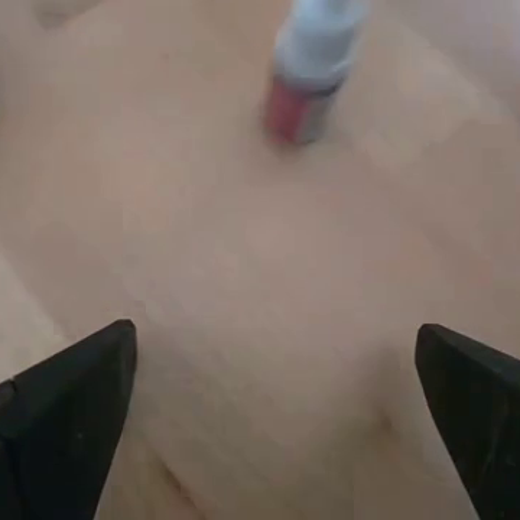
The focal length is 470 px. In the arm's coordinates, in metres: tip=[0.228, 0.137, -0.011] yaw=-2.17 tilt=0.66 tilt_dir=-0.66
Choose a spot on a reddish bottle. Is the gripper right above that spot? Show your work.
Reddish bottle: at (304, 72)
Where the gripper would land: (279, 340)
Error right in the image ≈ 0.003 m
Error up in the image ≈ 0.054 m
Image right, in the arm's axes = (cos(yaw), sin(yaw)) = (cos(-2.17), sin(-2.17)) = (-0.564, -0.826)
Image up, in the arm's axes = (-sin(yaw), cos(yaw)) = (0.826, -0.564)
Move = error right × image right + error up × image up = 0.003 × (-0.564, -0.826) + 0.054 × (0.826, -0.564) = (0.043, -0.033) m
New position = tip + move = (0.228, 0.137) + (0.043, -0.033) = (0.271, 0.104) m
Length of the move = √(0.043² + (-0.033)²) = 0.054 m
Lined up (within 0.02 m)? 0.054 ≥ 0.02, so no
